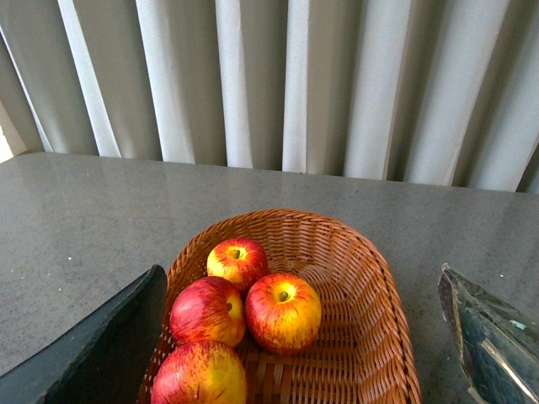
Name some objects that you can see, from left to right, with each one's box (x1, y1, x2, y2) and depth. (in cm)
- brown wicker basket: [137, 209, 421, 404], 32.4 cm
- red apple: [151, 341, 247, 404], 24.2 cm
- red apple: [169, 277, 246, 348], 29.3 cm
- red apple: [207, 237, 269, 297], 35.4 cm
- red apple: [245, 272, 322, 355], 30.2 cm

